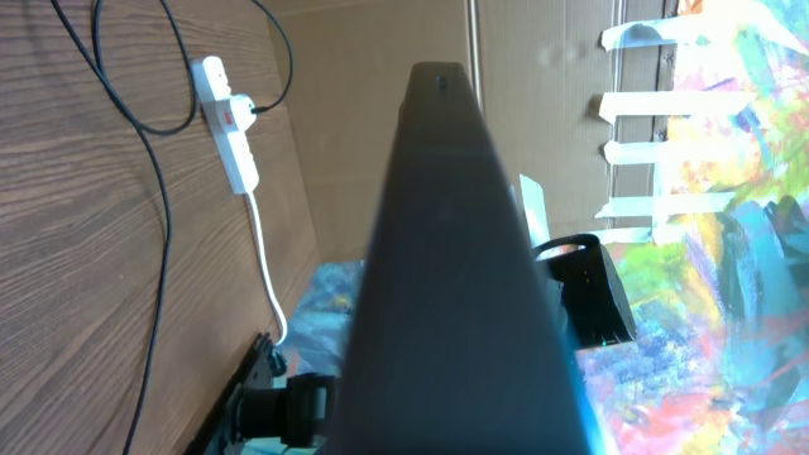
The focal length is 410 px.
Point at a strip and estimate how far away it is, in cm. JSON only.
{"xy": [622, 103], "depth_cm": 91.7}
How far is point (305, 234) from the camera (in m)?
0.97
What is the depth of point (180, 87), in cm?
54.4
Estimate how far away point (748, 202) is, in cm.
98.1
